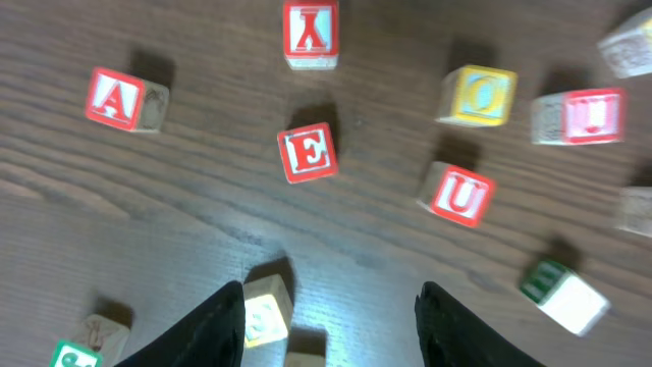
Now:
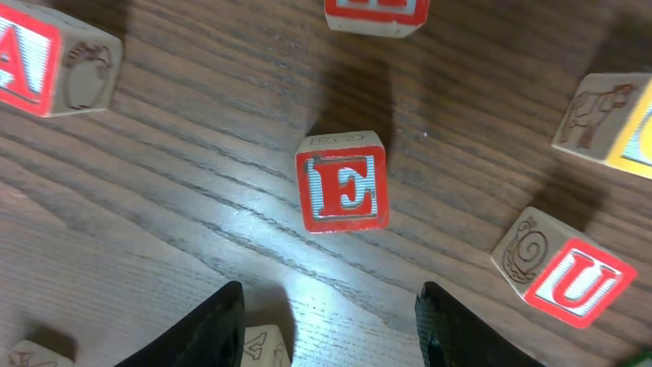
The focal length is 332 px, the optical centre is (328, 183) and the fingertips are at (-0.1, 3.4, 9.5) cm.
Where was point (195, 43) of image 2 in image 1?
[213, 86]
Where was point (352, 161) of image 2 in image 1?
[311, 134]
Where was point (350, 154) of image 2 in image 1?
[309, 130]
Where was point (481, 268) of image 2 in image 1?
[414, 210]
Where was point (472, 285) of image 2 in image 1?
[411, 224]
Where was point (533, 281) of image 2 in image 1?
[434, 198]
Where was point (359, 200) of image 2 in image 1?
[318, 157]
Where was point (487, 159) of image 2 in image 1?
[400, 134]
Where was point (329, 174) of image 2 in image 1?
[298, 143]
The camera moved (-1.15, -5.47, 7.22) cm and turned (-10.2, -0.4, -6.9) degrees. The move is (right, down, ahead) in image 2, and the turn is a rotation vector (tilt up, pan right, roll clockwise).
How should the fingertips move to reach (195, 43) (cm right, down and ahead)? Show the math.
In image 1: (213, 86)
Lens distortion: small
Corrected for the turn = (213, 86) rotated by (10.2, 0.4, 6.9) degrees = (224, 4)
Parallax in y = 4 - 43 = -39 px
Pixels from centre = 4 - 183 = -179 px
Depth = (focal length * move down - pixels from centre * move ahead) / parallax = (332 * (-5.47) - (-179) * 7.22) / (-39) = (-1816.04 - (-1292.38)) / (-39) = -523.66 / (-39) = 13.4 cm
Right of the camera = (x - centre x) * depth / focal length = (195 - 328) * 13.4 / 332 = -5.4 cm
Down from the camera = (y - centre y) * depth / focal length = (43 - 183) * 13.4 / 332 = -5.7 cm
Offset = (right, down, depth) - fingertips = (-5.4, -5.7, 13.4) - (-0.1, 3.4, 9.5) = (-5.3, -9.1, 3.9) cm
Between the fingers? no
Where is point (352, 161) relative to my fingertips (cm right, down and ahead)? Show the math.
In image 1: (311, 134)
Lens distortion: small
Corrected for the turn = (311, 134) rotated by (10.2, 0.4, 6.9) degrees = (323, 70)
Parallax in y = 70 - 161 = -91 px
Pixels from centre = 70 - 183 = -113 px
Depth = (focal length * move down - pixels from centre * move ahead) / parallax = (332 * (-5.47) - (-113) * 7.22) / (-91) = (-1816.04 - (-815.86)) / (-91) = -1000.18 / (-91) = 11.0 cm
Right of the camera = (x - centre x) * depth / focal length = (352 - 328) * 11.0 / 332 = 0.8 cm
Down from the camera = (y - centre y) * depth / focal length = (161 - 183) * 11.0 / 332 = -0.7 cm
Offset = (right, down, depth) - fingertips = (0.8, -0.7, 11.0) - (-0.1, 3.4, 9.5) = (0.9, -4.1, 1.5) cm
Between the fingers? no
